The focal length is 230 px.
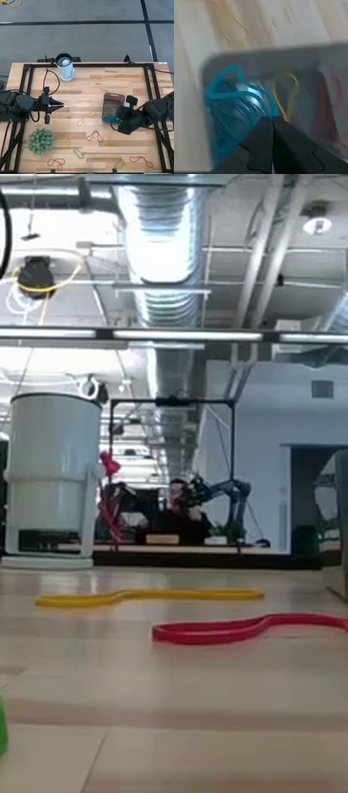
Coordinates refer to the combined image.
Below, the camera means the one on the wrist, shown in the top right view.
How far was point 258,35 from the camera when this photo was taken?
34.4 centimetres

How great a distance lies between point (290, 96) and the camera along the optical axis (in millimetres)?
334

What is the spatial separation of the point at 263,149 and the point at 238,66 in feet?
0.693

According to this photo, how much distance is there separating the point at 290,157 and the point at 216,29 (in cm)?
28.7

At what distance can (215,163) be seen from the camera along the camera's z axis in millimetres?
292

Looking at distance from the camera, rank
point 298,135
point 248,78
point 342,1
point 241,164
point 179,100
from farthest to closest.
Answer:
point 342,1
point 248,78
point 179,100
point 298,135
point 241,164

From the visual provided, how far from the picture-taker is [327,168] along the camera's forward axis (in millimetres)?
62

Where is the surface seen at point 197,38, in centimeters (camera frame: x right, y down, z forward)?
(-8.9, -6.9, 32.0)

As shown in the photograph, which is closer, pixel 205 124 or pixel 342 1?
pixel 205 124

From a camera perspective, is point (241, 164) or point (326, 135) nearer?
point (241, 164)

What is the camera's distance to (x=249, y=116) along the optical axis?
0.308 metres

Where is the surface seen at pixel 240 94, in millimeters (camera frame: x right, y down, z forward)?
(-28, 10, 306)

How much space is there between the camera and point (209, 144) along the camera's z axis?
29.6cm

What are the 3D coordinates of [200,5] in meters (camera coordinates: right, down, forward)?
(-0.088, -0.118, 0.330)

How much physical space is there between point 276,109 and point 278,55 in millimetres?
87

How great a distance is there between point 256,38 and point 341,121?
0.563ft

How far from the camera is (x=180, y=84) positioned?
0.301m

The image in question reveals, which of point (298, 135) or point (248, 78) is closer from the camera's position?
point (298, 135)

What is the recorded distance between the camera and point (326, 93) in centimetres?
34.8

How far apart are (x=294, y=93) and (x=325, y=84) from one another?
0.051 m

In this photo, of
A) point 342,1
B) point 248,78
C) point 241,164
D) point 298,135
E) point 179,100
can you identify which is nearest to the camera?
point 241,164

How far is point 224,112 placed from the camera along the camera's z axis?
30.2 centimetres

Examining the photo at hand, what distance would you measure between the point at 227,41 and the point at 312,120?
0.552 ft
